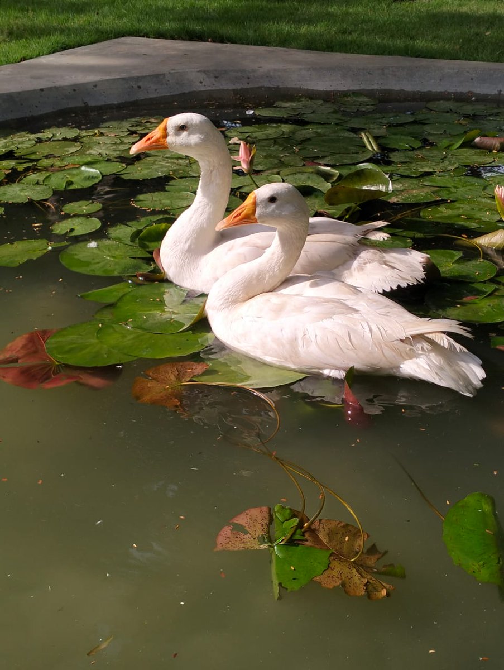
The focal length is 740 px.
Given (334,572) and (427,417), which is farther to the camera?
(427,417)

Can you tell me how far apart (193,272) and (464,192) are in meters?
1.45

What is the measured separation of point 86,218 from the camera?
10.5 ft

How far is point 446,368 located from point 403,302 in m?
0.61

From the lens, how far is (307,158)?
3.89 m

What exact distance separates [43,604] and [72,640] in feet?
0.38

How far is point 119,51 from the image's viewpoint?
5652mm

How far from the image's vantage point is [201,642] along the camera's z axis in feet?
4.67

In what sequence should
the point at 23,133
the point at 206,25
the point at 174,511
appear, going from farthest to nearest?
the point at 206,25 > the point at 23,133 > the point at 174,511

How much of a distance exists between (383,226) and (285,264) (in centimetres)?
77

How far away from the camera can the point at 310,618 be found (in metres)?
1.47

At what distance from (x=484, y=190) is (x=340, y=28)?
143 inches

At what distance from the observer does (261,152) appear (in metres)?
3.97

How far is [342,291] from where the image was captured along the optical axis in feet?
7.48

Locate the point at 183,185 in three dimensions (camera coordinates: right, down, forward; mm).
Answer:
(-327, -717, 3549)

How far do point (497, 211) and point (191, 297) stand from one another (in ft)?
4.87

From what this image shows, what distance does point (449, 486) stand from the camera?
181 cm

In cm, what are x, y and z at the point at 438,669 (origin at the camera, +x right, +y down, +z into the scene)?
(35, 62, 137)

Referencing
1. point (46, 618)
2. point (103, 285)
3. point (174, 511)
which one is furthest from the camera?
point (103, 285)

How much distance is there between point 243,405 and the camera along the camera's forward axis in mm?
2100

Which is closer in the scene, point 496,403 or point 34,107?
point 496,403

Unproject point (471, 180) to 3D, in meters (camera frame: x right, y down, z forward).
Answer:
(1.05, -0.74, 3.52)

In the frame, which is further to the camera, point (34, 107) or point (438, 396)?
point (34, 107)
